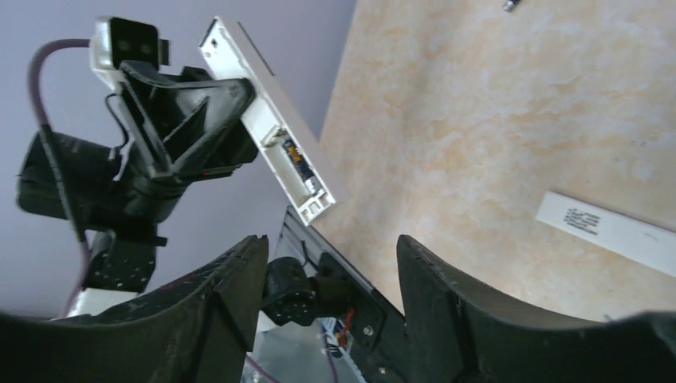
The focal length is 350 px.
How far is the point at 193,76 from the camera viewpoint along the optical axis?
289 millimetres

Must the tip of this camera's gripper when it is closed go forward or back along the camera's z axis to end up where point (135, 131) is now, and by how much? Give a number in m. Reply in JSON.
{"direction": "forward", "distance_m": 0.105}

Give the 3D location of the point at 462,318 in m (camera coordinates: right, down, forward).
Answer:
(0.025, 0.026, 0.070)

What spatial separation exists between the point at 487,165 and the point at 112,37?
1.216 feet

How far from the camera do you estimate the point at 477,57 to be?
404mm

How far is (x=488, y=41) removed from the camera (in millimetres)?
395

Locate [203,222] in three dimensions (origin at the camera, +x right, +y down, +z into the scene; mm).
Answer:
(-287, 60, 734)

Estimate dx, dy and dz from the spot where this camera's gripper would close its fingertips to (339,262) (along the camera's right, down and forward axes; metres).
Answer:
(0.007, 0.097, 0.440)

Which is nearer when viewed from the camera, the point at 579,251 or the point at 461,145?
the point at 579,251

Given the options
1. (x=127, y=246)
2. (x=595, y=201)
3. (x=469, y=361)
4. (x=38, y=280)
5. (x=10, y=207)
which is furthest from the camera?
(x=38, y=280)

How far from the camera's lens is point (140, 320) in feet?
0.19

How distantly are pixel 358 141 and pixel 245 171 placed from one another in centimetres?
27.6

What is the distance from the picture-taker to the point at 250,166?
742 millimetres

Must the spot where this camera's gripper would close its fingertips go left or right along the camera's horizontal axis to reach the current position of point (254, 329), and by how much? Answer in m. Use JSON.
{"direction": "left", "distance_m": 0.027}

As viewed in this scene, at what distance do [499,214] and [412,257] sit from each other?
0.28 metres

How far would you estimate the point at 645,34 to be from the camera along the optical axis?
26.9cm

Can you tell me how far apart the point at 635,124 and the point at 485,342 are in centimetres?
30.4

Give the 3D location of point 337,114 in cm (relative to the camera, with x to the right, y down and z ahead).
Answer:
(-0.1, -15.5, 67.4)

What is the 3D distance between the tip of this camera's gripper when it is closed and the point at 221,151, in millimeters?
167

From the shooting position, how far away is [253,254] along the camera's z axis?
0.12m

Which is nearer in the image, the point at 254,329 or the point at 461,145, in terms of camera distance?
the point at 254,329

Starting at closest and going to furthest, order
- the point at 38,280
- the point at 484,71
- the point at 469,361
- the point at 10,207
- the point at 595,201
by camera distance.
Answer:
the point at 469,361, the point at 595,201, the point at 484,71, the point at 10,207, the point at 38,280

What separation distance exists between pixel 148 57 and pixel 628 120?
402 mm

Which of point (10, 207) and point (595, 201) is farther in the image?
point (10, 207)

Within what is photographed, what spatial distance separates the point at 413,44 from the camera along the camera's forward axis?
50.8cm

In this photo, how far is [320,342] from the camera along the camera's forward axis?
596mm

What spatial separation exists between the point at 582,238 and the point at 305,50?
1.999 ft
